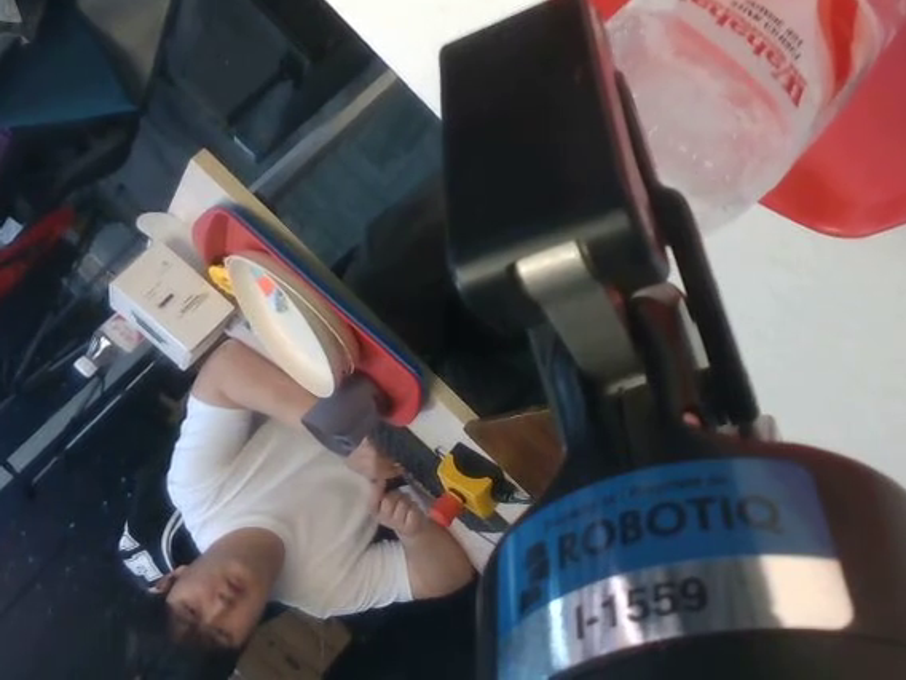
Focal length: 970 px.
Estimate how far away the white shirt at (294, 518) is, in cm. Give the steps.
Actual span: about 53.6 cm
Endpoints: (177, 441), (410, 595)
Apparent span = sqrt((410 - 177)^2 + (595 - 441)^2) = 279 px
Distance = focal length * actual span / apparent span = 970 * 53.6 / 279 = 186.4 cm
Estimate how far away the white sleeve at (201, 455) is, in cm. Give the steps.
Actual span: about 10.5 cm
Endpoints: (174, 447), (229, 463)
Apparent span = sqrt((229 - 174)^2 + (463 - 447)^2) = 57 px
Distance = focal length * actual span / apparent span = 970 * 10.5 / 57 = 178.7 cm
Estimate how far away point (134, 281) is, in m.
1.376
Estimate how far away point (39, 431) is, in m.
3.977
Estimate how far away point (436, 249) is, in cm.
174.5
